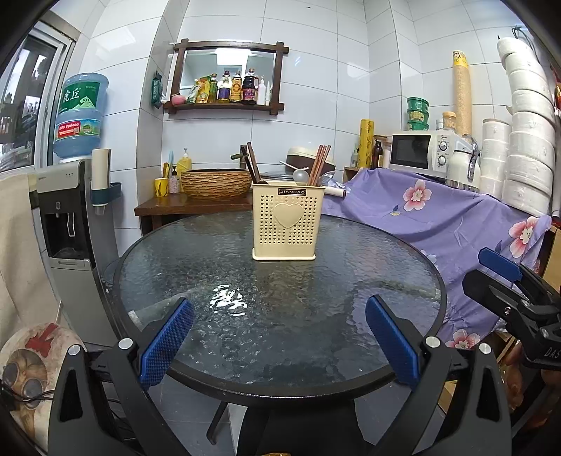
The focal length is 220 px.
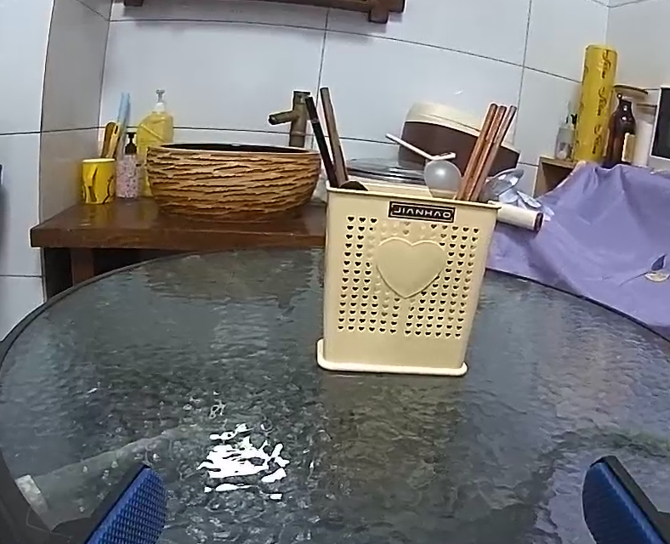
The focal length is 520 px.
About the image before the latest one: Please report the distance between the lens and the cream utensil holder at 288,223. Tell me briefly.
Estimated at 16.6 inches.
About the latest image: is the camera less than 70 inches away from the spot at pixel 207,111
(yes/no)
Yes.
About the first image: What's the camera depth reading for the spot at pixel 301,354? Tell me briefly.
8.7 inches, roughly.
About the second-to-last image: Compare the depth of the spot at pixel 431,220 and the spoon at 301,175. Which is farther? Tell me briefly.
The spot at pixel 431,220, by depth.
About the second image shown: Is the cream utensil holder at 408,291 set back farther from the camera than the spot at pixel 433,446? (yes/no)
Yes.
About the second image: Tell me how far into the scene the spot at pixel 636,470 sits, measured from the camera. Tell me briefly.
12.6 inches.
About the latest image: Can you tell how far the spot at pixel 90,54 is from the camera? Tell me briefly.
Roughly 44.1 inches.
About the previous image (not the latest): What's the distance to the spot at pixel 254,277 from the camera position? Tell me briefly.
Around 15.0 inches.
